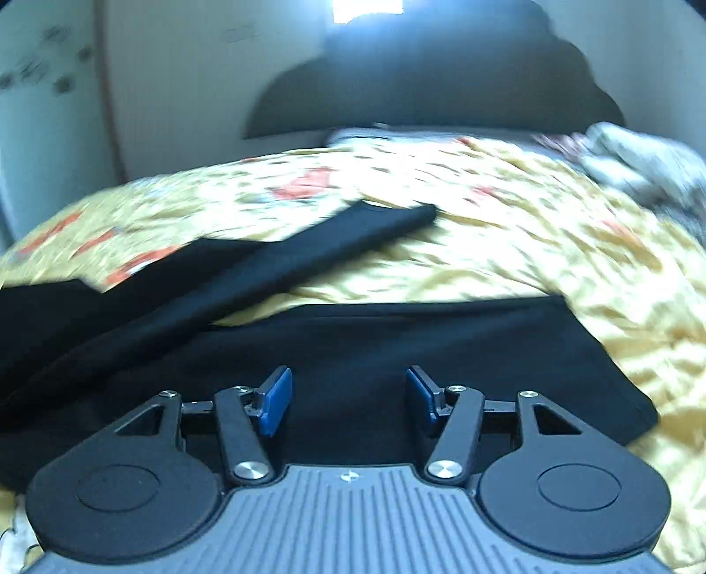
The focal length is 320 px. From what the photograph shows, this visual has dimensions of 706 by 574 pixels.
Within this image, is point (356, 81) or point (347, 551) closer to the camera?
point (347, 551)

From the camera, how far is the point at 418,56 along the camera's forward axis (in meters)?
1.137

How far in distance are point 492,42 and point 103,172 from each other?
1.957 m

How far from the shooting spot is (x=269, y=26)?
1075 millimetres

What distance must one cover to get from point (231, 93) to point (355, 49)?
583mm

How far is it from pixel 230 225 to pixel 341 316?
0.863 feet

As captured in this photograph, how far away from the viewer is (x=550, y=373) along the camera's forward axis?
6.52 inches

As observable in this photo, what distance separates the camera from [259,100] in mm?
1259

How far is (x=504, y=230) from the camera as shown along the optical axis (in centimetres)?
32.5

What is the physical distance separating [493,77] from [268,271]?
1.532 metres

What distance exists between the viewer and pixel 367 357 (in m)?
0.174

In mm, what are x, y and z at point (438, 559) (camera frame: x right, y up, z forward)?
(12, -36, 33)

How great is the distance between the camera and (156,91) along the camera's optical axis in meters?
1.176

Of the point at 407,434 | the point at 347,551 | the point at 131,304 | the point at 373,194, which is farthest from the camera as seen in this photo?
the point at 373,194

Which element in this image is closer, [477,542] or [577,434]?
[477,542]

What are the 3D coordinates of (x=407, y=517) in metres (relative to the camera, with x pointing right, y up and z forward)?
(0.009, -0.034, 0.041)

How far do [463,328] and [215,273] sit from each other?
193 mm

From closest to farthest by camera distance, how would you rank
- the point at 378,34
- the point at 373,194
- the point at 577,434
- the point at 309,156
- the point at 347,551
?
the point at 347,551 < the point at 577,434 < the point at 373,194 < the point at 309,156 < the point at 378,34

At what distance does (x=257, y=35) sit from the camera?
1.094 metres

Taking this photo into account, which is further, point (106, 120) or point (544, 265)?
point (106, 120)

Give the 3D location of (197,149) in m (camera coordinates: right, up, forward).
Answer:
(-0.726, 0.701, 1.369)

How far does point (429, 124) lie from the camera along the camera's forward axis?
4.319 ft
